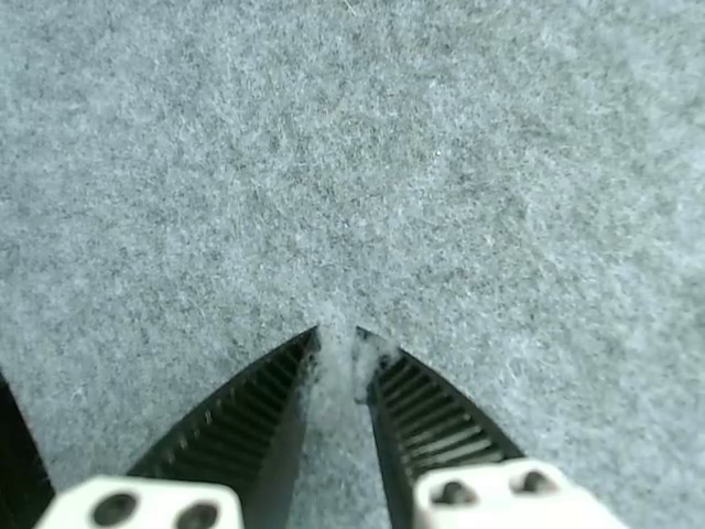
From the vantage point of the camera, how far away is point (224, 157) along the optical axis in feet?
0.457

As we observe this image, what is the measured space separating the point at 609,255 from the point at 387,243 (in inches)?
2.12

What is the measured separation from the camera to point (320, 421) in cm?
12.7

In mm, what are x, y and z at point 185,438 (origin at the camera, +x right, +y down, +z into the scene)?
(-29, 31, 88)

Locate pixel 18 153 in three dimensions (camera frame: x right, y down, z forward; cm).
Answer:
(-10.0, -3.3, 14.9)

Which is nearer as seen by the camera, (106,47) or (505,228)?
(505,228)

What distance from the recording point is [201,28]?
0.144 m

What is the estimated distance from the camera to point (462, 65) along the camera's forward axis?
0.130 m

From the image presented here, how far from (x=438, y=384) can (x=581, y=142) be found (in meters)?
0.071

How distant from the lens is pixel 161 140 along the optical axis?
0.143m

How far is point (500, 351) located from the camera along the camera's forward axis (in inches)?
4.80

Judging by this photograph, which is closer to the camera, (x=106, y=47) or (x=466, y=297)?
(x=466, y=297)

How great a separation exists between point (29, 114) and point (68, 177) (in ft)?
0.081

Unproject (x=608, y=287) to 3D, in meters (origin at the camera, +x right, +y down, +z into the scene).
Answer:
(0.061, 0.006, 0.120)

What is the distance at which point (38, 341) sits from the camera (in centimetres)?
14.2

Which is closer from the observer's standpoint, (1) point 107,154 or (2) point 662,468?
(2) point 662,468

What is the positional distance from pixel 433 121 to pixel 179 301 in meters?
0.084

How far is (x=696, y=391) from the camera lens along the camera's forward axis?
0.379 feet

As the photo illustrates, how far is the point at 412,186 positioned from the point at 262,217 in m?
0.041

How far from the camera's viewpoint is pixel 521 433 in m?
0.120
